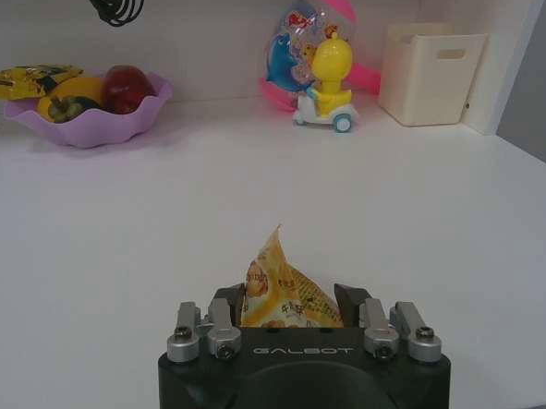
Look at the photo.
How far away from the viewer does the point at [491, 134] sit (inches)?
19.4 in or so.
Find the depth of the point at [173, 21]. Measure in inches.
I'd say 22.2 in.
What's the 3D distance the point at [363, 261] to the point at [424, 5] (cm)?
51.3 cm
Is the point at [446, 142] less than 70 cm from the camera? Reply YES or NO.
YES.
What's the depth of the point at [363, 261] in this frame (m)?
Approximately 0.290 m.
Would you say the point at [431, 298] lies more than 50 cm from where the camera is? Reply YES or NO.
NO.
